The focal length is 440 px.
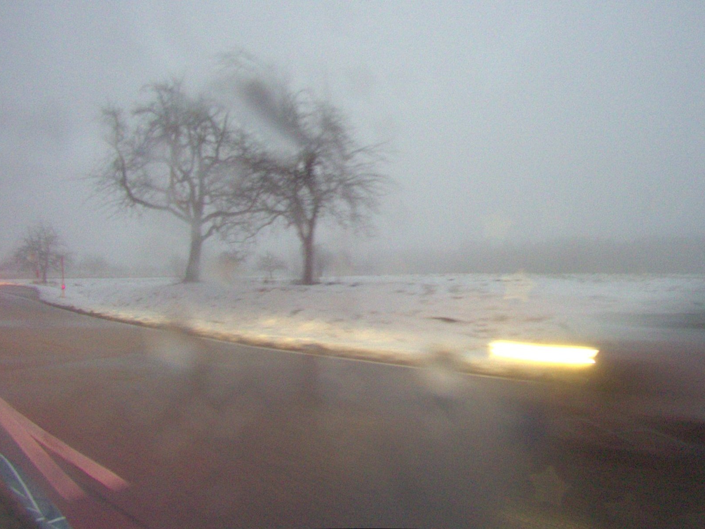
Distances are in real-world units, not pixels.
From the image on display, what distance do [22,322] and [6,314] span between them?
4.58 metres

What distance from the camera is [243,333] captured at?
11.0 m

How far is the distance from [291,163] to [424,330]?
27.0ft

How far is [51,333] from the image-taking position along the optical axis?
12.1m

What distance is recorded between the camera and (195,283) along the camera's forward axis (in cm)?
2176

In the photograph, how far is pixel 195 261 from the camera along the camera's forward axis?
21936 millimetres

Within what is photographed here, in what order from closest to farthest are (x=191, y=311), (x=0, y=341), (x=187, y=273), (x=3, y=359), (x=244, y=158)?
(x=244, y=158), (x=3, y=359), (x=0, y=341), (x=191, y=311), (x=187, y=273)

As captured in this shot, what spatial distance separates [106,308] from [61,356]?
13.4 m

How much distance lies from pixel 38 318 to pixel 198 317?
584 centimetres

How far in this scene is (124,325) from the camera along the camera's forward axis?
13753 millimetres

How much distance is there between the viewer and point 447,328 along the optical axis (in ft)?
32.6

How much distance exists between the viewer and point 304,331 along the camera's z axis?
1205 centimetres

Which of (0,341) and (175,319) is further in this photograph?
(175,319)

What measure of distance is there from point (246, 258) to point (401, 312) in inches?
313

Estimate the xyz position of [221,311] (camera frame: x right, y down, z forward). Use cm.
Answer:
(-474, 164, 1617)

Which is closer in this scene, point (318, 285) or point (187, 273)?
point (318, 285)

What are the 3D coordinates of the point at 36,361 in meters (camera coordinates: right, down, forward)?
(-5.63, 1.68, 8.10)

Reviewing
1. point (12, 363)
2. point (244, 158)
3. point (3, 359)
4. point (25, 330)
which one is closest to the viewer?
point (244, 158)

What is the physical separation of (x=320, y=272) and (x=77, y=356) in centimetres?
934

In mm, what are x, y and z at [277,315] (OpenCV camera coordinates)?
(-2282, 1530, 13703)

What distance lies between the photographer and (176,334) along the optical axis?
11.5 metres

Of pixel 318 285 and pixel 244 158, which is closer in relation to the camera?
pixel 244 158

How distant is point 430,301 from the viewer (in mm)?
10912
